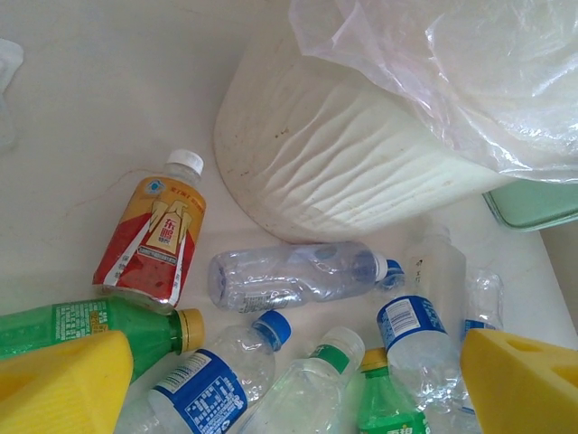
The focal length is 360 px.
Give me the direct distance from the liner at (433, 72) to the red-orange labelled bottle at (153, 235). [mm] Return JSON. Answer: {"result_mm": 200}
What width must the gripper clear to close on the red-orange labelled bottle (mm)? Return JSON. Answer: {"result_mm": 57}
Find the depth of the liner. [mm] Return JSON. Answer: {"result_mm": 148}
